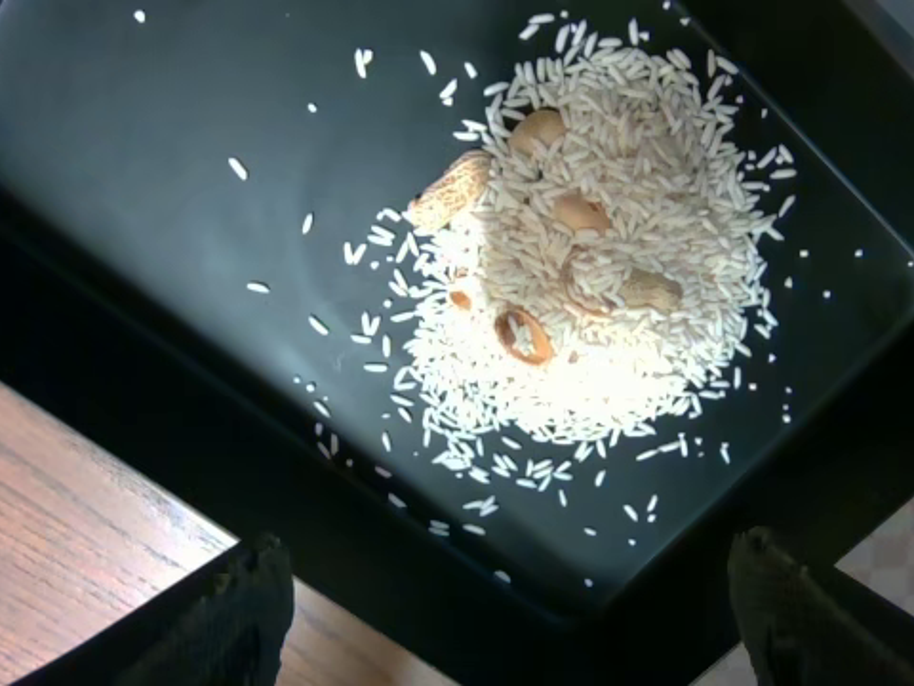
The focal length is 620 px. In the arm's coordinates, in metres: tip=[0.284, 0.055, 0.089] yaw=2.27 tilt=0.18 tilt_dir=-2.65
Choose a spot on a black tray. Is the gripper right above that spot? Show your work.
Black tray: at (195, 418)
Where the gripper would land: (493, 371)
Offset right in the image ≈ -0.086 m
Offset up in the image ≈ -0.012 m
Image right, in the arm's axes = (cos(yaw), sin(yaw)) = (cos(2.27), sin(2.27)) = (-0.644, 0.765)
Image up, in the arm's axes = (-sin(yaw), cos(yaw)) = (-0.765, -0.644)
Move = offset right · image right + offset up · image up = -0.086 · (-0.644, 0.765) + (-0.012) · (-0.765, -0.644) = (0.065, -0.058) m
Target = tip + move = (0.284, 0.055) + (0.065, -0.058) = (0.349, -0.003) m
Distance to move = √(0.065² + (-0.058)²) = 0.087 m
Lined up (within 0.02 m)? 0.087 ≥ 0.02, so no
